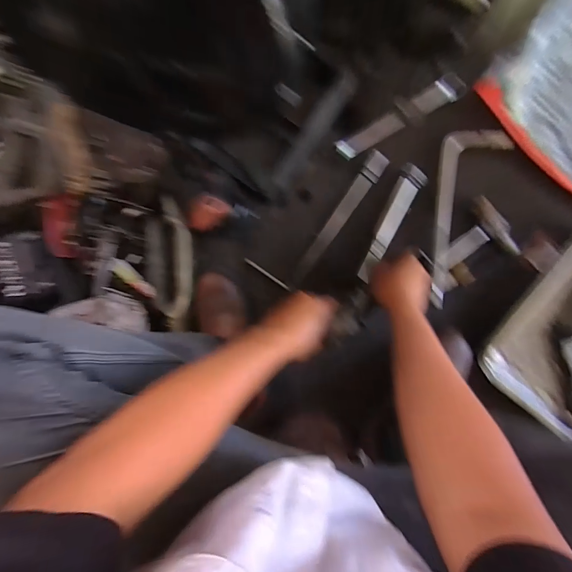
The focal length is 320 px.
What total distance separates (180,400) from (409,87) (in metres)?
0.655

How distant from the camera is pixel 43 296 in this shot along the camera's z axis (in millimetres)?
575

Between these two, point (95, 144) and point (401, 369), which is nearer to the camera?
point (401, 369)

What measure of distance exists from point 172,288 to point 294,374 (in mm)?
284

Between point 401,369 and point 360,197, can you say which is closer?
point 401,369

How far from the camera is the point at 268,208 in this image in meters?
0.611

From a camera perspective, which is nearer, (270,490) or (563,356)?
(270,490)

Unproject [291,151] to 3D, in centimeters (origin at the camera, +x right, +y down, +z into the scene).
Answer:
(1.0, -25.1, 60.3)

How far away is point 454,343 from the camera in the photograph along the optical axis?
1.965ft

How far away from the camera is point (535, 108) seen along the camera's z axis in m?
0.599

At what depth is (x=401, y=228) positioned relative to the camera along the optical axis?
23.53 inches

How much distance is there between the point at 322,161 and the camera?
2.010ft

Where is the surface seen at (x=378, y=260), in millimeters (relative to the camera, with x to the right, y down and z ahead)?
(170, -48, 597)

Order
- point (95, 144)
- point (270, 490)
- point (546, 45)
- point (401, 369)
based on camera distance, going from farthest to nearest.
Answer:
point (95, 144)
point (546, 45)
point (401, 369)
point (270, 490)

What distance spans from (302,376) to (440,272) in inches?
12.67

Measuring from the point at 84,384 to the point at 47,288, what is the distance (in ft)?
1.260

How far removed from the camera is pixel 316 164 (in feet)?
2.014

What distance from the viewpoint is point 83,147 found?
661 mm

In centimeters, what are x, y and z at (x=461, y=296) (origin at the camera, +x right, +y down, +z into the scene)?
(33.5, 2.1, 61.6)

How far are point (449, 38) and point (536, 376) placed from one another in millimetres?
608

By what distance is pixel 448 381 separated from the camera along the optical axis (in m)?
0.359

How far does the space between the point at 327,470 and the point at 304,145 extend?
53.0 cm

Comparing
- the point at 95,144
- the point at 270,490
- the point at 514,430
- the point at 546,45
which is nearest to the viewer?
the point at 270,490
